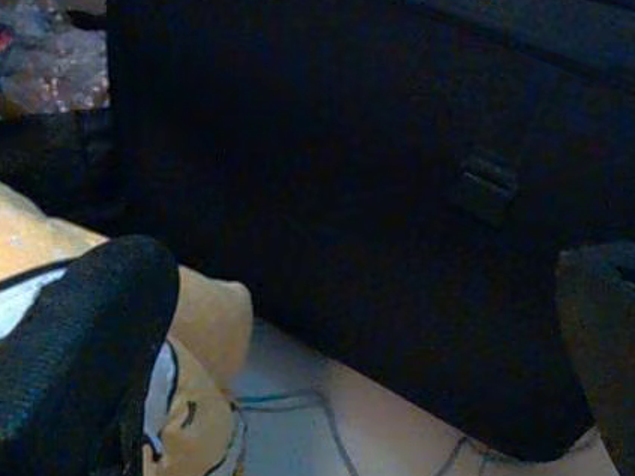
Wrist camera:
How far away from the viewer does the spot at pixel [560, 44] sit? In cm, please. about 51.8 centimeters
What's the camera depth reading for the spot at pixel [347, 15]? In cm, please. about 57.8 centimeters
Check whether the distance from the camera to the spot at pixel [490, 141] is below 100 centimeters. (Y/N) Y
